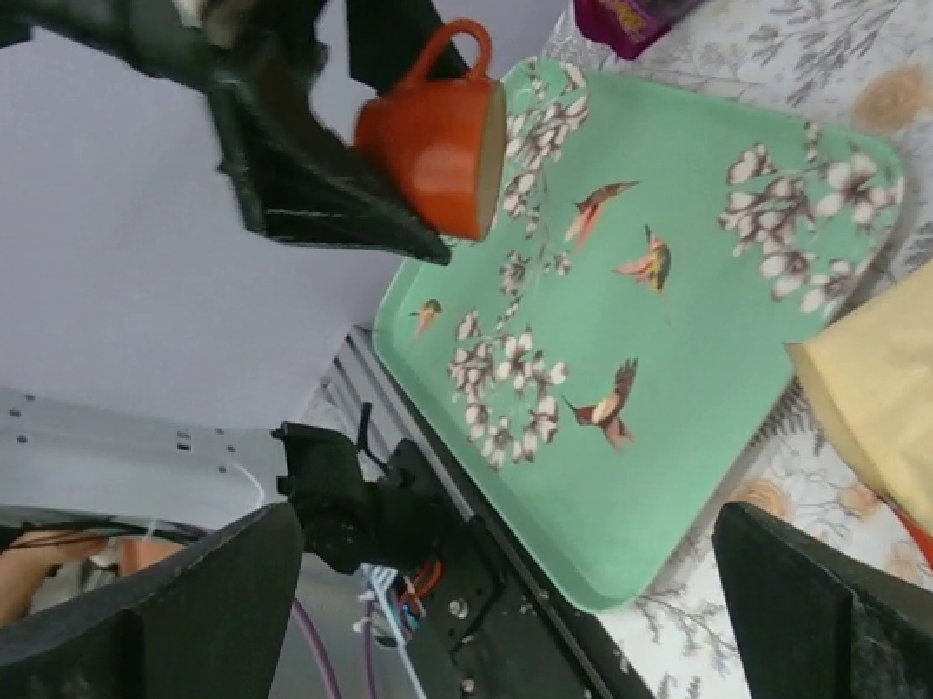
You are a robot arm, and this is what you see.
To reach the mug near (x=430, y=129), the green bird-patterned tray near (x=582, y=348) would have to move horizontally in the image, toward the left.
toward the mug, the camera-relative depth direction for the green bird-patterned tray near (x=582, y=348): closer
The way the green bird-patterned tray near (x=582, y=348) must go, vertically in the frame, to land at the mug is up.
